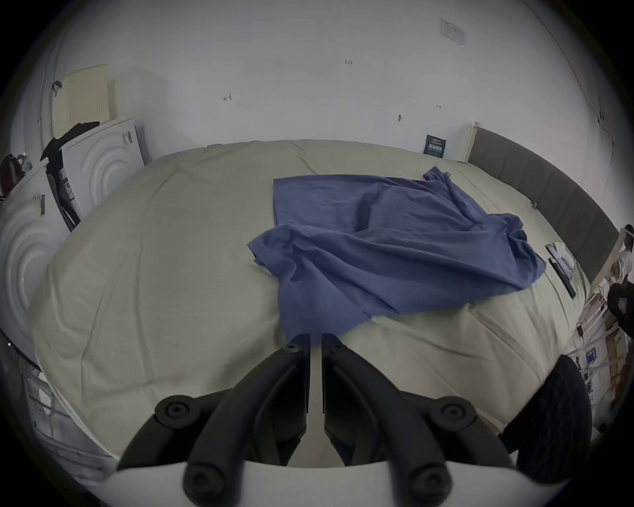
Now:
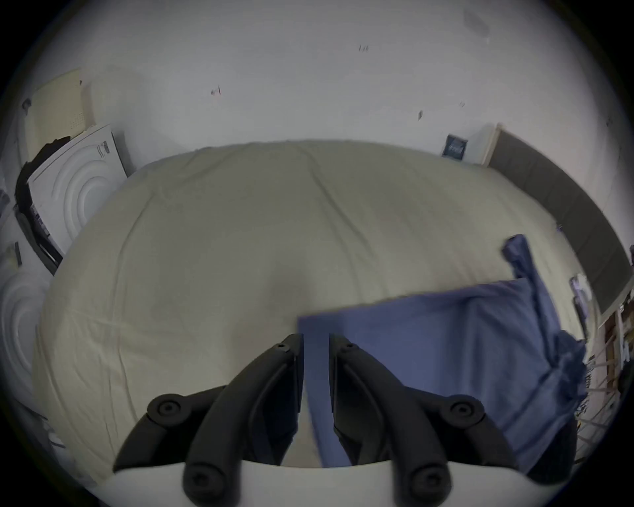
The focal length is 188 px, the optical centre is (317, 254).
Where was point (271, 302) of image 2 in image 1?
[256, 199]
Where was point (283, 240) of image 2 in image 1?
[269, 179]
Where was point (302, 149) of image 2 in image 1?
[293, 143]
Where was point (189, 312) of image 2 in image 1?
[204, 207]
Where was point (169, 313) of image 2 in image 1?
[190, 209]
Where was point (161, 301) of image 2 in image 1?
[186, 206]
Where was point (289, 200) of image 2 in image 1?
[276, 165]
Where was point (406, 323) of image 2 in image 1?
[336, 206]
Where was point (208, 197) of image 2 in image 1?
[222, 165]
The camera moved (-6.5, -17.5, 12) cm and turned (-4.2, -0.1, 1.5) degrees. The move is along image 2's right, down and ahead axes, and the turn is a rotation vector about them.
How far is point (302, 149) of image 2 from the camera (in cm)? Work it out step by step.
Match in image 1: (293, 143)
Lens distortion: too large to triangulate
Depth by eye ≈ 53.8 cm
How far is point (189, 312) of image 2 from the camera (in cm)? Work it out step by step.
Match in image 1: (204, 207)
Lens distortion: too large to triangulate
Depth by eye ≈ 18.1 cm
